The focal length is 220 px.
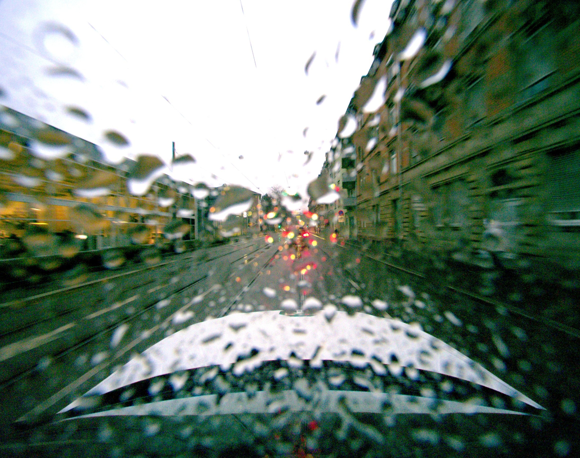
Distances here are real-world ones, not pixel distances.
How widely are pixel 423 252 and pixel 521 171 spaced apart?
5.90m

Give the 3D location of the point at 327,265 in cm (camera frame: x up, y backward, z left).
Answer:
(-154, -893, -136)

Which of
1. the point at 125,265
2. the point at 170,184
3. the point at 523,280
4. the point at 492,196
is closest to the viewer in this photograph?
the point at 523,280

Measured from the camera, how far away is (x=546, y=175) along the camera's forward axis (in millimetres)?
6061

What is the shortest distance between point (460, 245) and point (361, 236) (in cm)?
1426

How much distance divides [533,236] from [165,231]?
31.5 metres

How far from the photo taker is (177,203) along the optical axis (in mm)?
27796

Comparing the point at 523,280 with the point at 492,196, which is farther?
the point at 492,196

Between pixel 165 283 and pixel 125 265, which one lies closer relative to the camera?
pixel 165 283

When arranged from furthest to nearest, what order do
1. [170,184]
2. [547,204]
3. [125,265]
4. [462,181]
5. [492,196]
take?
[170,184]
[125,265]
[462,181]
[492,196]
[547,204]

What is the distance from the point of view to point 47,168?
11569mm

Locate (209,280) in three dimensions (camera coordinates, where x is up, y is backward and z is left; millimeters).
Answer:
(-1575, -6536, 2543)

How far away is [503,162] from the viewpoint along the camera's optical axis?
7.11 m

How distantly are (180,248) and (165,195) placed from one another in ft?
51.5

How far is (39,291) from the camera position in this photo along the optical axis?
684cm

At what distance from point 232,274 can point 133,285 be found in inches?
110

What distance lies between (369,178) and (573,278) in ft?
51.9

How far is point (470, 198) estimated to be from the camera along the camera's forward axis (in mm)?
8301

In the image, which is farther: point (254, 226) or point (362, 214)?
point (254, 226)

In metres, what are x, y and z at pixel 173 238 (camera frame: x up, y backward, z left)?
(-1.06, -22.54, 12.47)

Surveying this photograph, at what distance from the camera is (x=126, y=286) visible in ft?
20.2

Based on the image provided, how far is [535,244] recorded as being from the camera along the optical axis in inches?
245

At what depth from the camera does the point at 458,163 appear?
891cm
